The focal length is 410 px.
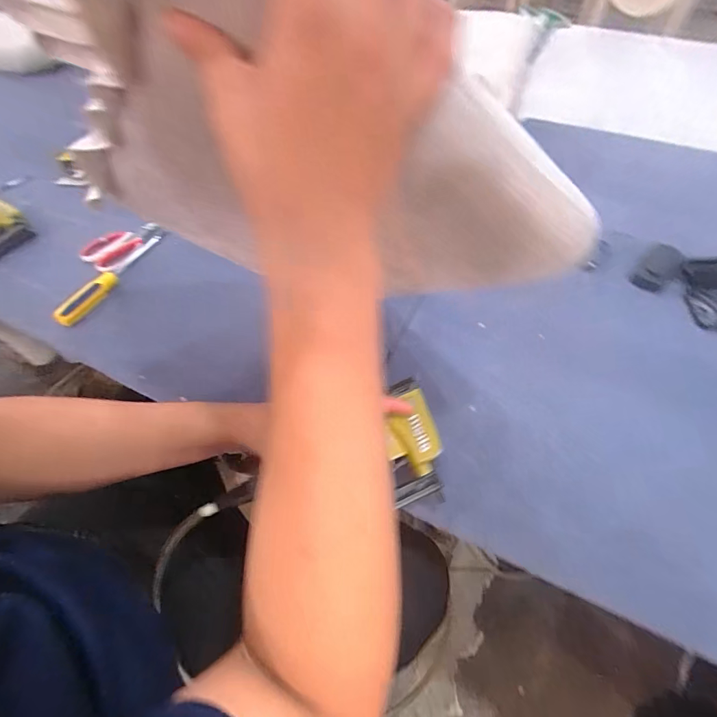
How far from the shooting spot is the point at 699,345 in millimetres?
624

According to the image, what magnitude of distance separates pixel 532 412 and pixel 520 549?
187 millimetres

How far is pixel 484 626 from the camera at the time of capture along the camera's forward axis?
1.13m

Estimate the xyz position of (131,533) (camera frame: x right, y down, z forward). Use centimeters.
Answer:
(-30.9, 23.8, 55.8)

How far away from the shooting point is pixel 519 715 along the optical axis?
99.3cm

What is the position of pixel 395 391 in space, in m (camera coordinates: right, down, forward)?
(0.041, 0.036, 0.452)

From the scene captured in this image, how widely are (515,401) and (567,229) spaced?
1.034ft

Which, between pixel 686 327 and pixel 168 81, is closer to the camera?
pixel 168 81

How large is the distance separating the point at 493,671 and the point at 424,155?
4.179 feet

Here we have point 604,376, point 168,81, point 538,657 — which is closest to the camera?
point 168,81

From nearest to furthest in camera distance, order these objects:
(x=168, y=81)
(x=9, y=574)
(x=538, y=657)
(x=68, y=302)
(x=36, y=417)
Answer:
(x=168, y=81), (x=9, y=574), (x=36, y=417), (x=68, y=302), (x=538, y=657)

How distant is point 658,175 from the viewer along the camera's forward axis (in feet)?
2.83

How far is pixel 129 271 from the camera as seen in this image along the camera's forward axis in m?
0.75

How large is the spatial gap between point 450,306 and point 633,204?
0.46m

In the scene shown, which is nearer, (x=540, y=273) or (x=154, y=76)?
(x=154, y=76)

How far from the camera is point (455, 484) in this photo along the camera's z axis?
506 millimetres

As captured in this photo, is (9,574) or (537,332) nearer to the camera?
(9,574)

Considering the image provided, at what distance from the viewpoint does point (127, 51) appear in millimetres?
252

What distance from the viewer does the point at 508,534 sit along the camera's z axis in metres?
0.47

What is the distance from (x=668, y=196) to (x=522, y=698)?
47.23 inches

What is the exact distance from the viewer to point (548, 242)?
32.8cm

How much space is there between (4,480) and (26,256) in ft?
1.94

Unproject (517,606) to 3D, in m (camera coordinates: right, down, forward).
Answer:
(0.441, 0.691, 1.144)
